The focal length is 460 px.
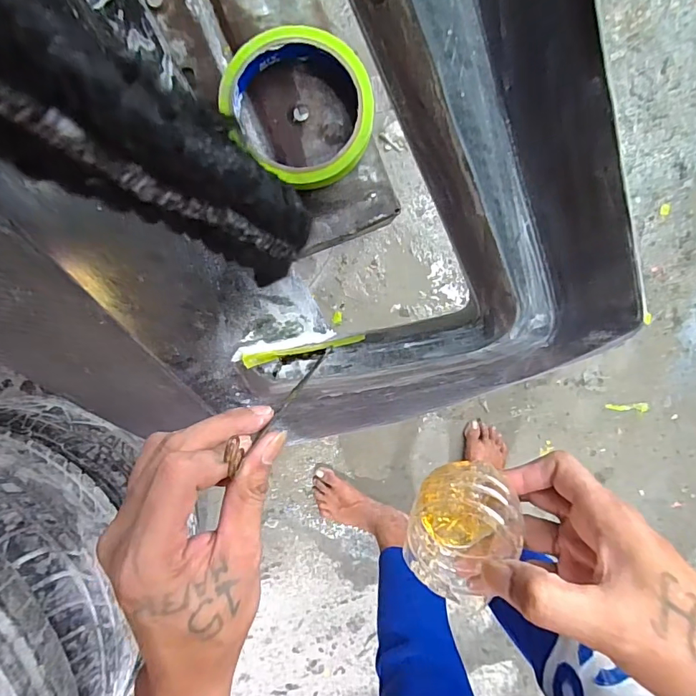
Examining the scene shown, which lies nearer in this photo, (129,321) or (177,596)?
(177,596)

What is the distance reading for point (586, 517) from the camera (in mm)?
237

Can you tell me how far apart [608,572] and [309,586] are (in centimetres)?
98.3

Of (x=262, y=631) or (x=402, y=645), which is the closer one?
(x=402, y=645)

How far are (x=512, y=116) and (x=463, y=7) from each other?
0.152 ft

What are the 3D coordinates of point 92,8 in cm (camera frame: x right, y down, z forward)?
(-10.3, -13.7, 18.6)

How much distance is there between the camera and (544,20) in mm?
162

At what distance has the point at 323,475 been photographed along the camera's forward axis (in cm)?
102.5

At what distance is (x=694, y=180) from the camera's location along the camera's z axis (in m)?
0.99

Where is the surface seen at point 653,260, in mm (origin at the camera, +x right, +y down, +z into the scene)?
(668, -192, 1008)

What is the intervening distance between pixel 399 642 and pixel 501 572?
551 millimetres

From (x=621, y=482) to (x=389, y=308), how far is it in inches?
26.04

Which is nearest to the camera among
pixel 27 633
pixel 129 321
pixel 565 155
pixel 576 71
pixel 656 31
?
pixel 576 71

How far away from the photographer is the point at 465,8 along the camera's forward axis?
16.3 cm

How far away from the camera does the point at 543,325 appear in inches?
11.12

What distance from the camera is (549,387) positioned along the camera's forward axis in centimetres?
103.0

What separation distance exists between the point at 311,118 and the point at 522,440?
914mm

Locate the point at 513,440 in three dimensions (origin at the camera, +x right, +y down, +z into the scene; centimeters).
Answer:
(37.0, 20.6, 103.2)

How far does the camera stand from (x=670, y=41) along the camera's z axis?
96.4 cm

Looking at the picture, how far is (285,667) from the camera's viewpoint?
1.08 m

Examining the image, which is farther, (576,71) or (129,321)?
(129,321)

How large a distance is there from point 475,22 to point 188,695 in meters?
0.31

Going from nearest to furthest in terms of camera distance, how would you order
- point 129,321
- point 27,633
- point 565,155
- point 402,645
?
point 565,155 < point 129,321 < point 27,633 < point 402,645
